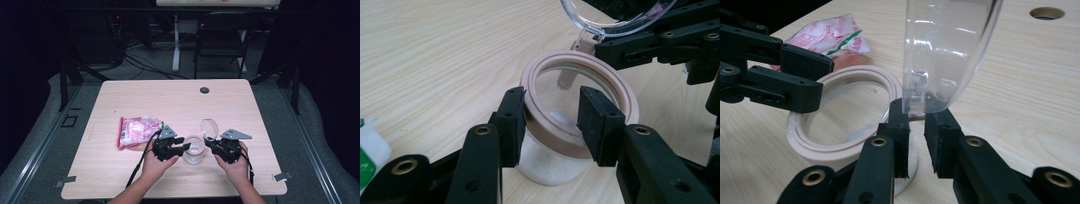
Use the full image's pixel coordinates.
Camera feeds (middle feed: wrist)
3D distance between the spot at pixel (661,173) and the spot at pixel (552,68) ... 93 millimeters
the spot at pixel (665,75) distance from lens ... 317 millimeters
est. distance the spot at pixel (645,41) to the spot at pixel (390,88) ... 244 millimeters
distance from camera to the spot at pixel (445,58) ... 234 millimeters
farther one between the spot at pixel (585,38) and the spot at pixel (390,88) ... the spot at pixel (390,88)
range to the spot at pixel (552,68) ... 130 millimeters
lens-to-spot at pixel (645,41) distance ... 129 millimeters
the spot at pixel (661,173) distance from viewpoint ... 52 millimeters
